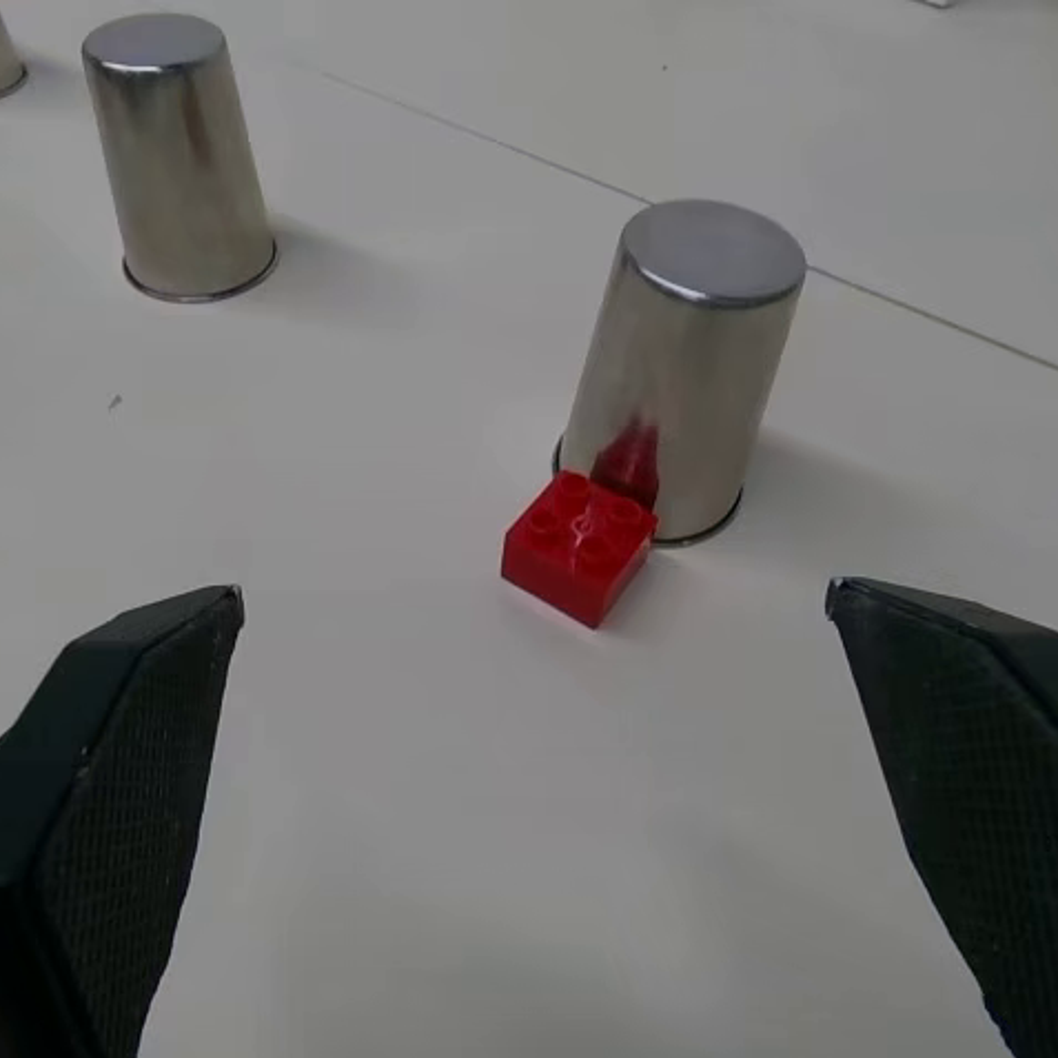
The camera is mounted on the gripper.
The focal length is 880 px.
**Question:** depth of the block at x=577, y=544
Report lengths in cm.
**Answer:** That's 21.3 centimeters.

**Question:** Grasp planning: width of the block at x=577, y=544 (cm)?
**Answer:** Something like 3.0 centimeters.

